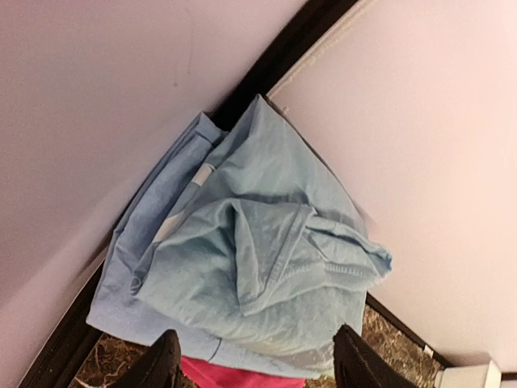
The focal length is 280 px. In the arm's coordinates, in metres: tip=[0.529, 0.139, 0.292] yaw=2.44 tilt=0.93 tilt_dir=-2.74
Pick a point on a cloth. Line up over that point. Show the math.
Cloth: at (207, 375)
Where the gripper would land: (171, 318)
Offset right in the picture ≈ 0.050 m
Offset up in the picture ≈ -0.064 m
Picture right, in the arm's axes = (cos(yaw), sin(yaw)) = (cos(2.44), sin(2.44)) = (-0.764, 0.645)
Picture up, in the arm's axes = (-sin(yaw), cos(yaw)) = (-0.645, -0.764)
Move = offset right × picture right + offset up × picture up = 0.050 × (-0.764, 0.645) + (-0.064) × (-0.645, -0.764) = (0.003, 0.081) m
Goal = tip + move = (0.529, 0.139) + (0.003, 0.081) = (0.532, 0.220) m
Distance to move = √(0.003² + 0.081²) = 0.081 m
Lined up before the move (within 0.02 m)? 0.081 ≥ 0.02, so no
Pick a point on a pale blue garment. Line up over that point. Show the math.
Pale blue garment: at (266, 263)
Where the gripper would land: (171, 318)
Offset right in the picture ≈ 0.071 m
Offset up in the picture ≈ 0.048 m
Picture right, in the arm's axes = (cos(yaw), sin(yaw)) = (cos(2.44), sin(2.44)) = (-0.764, 0.645)
Picture up, in the arm's axes = (-sin(yaw), cos(yaw)) = (-0.645, -0.764)
Move = offset right × picture right + offset up × picture up = 0.071 × (-0.764, 0.645) + 0.048 × (-0.645, -0.764) = (-0.085, 0.009) m
Goal = tip + move = (0.529, 0.139) + (-0.085, 0.009) = (0.444, 0.148) m
Distance to move = √((-0.085)² + 0.009²) = 0.085 m
Lined up before the move (within 0.02 m)? 0.085 ≥ 0.02, so no
